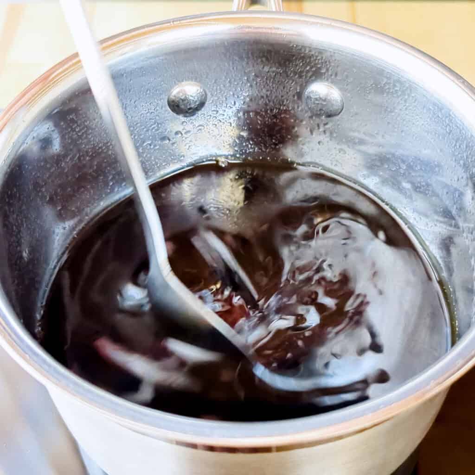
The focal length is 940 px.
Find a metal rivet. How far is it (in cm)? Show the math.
Location: (323, 99)
Edge pixels: (304, 91), (342, 110)
Apparent size = √((342 − 304)² + (110 − 91)²) = 42 px
Real size ≈ 1.5 cm
Depth = focal length × real size ÷ apparent size = 940 × 1.5 ÷ 42 = 33.6 cm
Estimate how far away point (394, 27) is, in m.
0.42
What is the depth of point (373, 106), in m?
0.33
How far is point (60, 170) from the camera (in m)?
0.32
